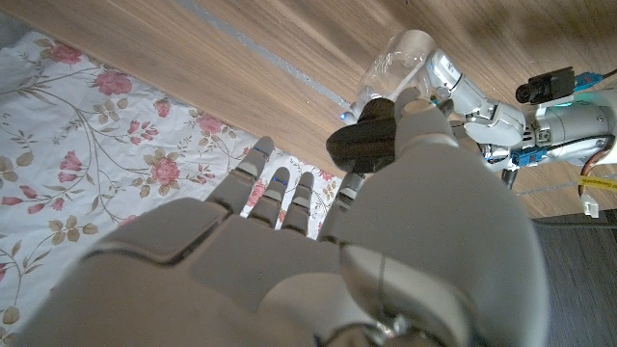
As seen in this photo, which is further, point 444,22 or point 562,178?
point 562,178

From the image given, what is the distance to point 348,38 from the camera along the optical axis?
334 mm

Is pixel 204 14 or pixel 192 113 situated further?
pixel 192 113

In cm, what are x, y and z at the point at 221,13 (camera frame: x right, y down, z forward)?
(-14.3, -24.1, 33.4)

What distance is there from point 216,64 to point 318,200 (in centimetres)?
43.0

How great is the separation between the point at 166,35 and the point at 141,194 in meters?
0.295

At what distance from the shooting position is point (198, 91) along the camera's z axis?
48.4 cm

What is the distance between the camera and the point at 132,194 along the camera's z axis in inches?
17.65

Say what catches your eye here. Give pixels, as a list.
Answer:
- clear bottle (395,59)

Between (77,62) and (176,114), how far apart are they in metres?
0.187

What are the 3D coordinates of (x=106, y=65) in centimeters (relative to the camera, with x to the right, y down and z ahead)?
(-44.4, -23.1, 46.2)

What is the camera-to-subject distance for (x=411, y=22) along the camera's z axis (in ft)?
0.984

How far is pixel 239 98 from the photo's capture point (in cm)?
48.5

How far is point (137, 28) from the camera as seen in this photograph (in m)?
0.378

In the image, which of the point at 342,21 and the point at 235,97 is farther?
the point at 235,97

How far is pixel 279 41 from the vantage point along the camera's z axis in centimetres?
35.8

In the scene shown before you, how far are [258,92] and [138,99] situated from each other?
0.282 metres

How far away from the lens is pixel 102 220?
0.415 metres
